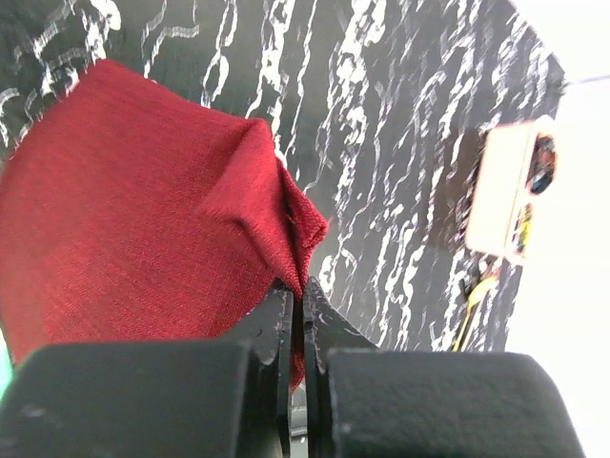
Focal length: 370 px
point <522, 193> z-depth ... 581mm.
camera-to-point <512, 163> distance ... 599mm.
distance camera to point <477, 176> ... 652mm.
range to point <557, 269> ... 793mm.
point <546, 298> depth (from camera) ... 814mm.
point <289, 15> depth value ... 394mm.
